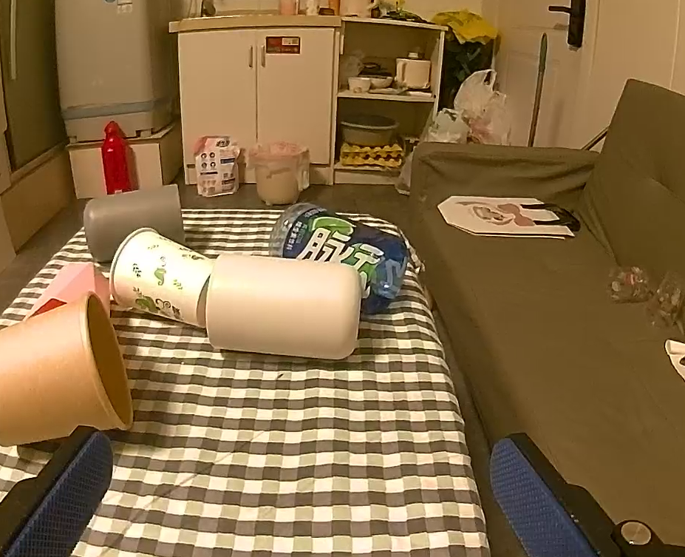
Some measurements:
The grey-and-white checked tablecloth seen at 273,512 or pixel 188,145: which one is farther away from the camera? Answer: Pixel 188,145 is further.
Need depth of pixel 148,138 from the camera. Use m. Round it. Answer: 1.8m.
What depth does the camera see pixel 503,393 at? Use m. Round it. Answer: Maybe 0.7m.
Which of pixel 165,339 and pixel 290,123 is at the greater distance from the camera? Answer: Pixel 290,123, I'd say.
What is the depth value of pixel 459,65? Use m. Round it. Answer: Depth: 2.0m.
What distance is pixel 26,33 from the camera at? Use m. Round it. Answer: 1.3m, roughly.
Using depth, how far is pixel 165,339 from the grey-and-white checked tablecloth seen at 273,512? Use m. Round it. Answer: roughly 0.2m
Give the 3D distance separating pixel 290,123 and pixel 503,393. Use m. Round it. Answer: Around 1.7m.
